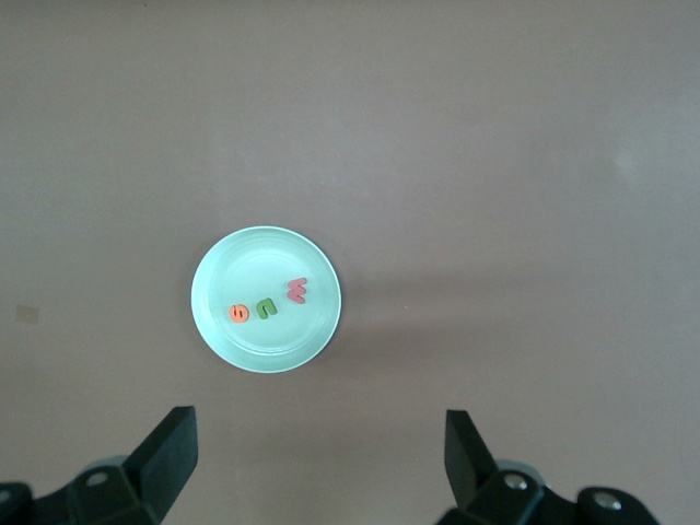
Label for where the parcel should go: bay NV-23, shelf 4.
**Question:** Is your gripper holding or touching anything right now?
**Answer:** No, the gripper's fingers are open and nothing is between them.

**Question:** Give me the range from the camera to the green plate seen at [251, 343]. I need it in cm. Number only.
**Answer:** 58.3

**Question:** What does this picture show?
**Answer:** It shows a light turquoise round plate holding an orange, a green and a red letter-like piece on a plain grey-beige surface, with two dark gripper fingers at the bottom edge.

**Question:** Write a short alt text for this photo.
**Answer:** A pale turquoise plate with three small colourful letter-like pieces sits on a plain greyish surface.

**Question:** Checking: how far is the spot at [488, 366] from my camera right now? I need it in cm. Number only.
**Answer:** 59.8

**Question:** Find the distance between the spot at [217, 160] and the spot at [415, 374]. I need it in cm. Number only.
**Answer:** 40.1

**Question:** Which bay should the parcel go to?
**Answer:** The parcel should go to bay NV-23.

